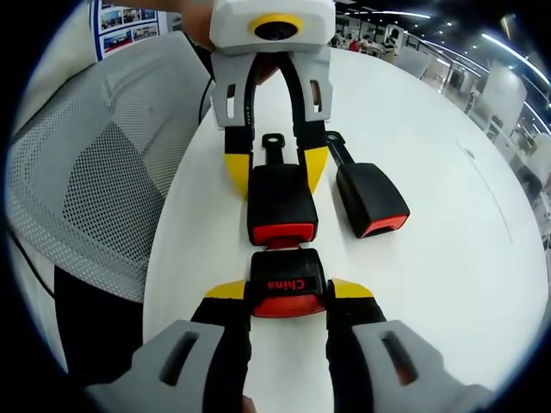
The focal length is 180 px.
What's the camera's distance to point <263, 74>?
13.1 centimetres.
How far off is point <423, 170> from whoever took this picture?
20.3 centimetres.
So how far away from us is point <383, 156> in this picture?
21.3 centimetres.
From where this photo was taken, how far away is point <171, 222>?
16.0 centimetres.
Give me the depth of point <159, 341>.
4.3 centimetres.
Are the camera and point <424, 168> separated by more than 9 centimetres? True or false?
True.
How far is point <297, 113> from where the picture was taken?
13.7 centimetres.
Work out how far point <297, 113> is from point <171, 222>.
15.6 centimetres.
